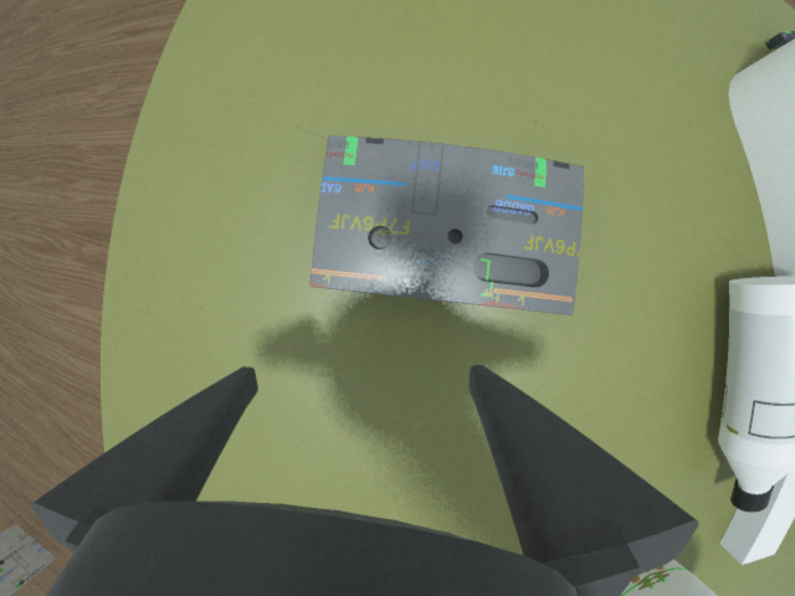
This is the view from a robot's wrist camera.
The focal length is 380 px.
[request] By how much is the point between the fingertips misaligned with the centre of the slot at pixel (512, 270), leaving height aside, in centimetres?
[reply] 7
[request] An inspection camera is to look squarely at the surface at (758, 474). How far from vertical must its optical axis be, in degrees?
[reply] 60
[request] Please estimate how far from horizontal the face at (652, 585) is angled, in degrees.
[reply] 83
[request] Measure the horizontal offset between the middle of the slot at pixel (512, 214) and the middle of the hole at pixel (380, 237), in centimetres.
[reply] 6
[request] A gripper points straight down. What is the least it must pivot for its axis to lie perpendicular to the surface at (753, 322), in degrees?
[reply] 82
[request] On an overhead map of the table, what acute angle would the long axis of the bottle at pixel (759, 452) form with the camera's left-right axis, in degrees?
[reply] 85
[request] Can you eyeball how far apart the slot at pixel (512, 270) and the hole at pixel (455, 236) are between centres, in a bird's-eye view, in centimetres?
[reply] 3
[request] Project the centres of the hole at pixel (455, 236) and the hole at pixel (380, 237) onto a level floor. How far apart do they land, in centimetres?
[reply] 3
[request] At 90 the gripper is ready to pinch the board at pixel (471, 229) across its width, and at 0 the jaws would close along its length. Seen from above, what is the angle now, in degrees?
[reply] 7
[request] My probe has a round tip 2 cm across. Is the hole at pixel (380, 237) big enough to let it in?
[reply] nope
